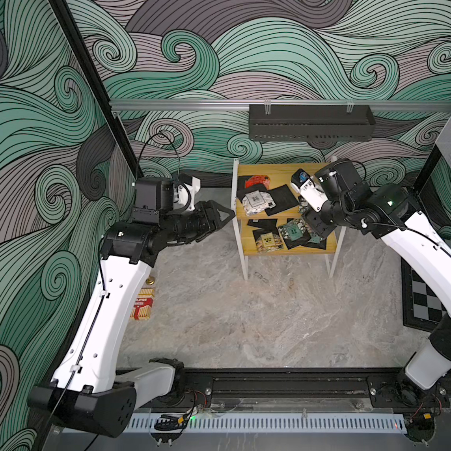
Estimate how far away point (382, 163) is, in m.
1.19
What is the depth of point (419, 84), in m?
0.94
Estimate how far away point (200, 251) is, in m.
1.04
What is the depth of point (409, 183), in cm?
127.1
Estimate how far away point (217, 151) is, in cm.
114.8
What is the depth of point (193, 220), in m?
0.59
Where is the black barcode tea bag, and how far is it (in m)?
(266, 228), 0.901 m
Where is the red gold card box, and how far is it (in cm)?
(142, 302), 89.0 cm
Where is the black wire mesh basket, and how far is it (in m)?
(271, 122), 0.971 m
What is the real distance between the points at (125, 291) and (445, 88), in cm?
109.3
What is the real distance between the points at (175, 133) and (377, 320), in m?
0.95
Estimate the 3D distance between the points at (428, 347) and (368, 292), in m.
0.39
